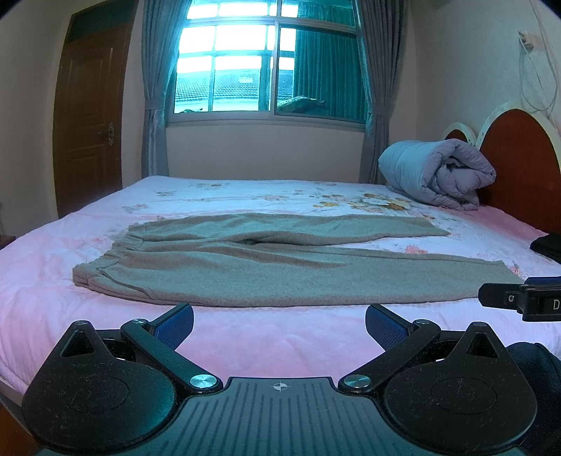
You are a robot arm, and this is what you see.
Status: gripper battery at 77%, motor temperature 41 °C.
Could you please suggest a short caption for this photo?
Bedroom with a garment on the bed
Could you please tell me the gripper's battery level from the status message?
77%
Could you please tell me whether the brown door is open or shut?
The brown door is shut.
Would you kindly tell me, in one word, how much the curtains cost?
Unknown
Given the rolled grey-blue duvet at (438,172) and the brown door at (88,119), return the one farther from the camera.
The brown door
